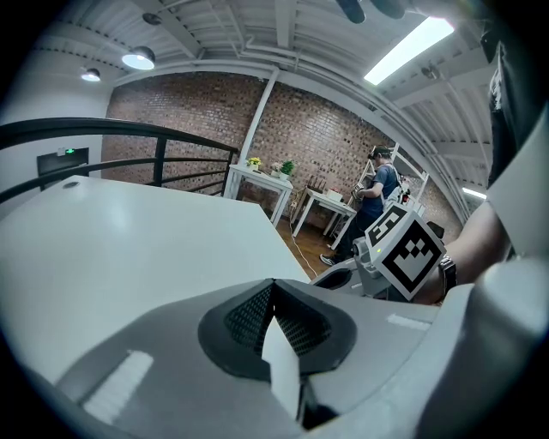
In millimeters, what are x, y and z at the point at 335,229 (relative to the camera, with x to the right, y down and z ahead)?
(1251, 241, 2534)

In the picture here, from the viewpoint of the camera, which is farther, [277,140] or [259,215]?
[277,140]

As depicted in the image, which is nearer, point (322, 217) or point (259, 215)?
point (259, 215)

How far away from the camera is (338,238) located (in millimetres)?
2082

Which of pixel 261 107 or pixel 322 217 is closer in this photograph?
pixel 261 107

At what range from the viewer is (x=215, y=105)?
182.1cm

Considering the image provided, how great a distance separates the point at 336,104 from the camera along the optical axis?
1.73 m

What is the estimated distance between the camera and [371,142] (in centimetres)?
193.1

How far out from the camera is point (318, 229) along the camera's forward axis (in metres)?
2.65

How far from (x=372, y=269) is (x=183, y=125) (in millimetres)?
3303

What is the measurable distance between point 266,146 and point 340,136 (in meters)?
1.33

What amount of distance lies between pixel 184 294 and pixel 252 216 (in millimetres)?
301

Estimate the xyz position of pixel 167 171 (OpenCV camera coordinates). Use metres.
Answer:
(-2.416, -1.051, 2.324)

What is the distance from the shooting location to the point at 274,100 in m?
1.78

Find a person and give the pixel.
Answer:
(377,193)

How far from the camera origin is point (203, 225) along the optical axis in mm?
287

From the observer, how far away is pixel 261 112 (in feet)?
5.77

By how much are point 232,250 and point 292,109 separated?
2.53 metres
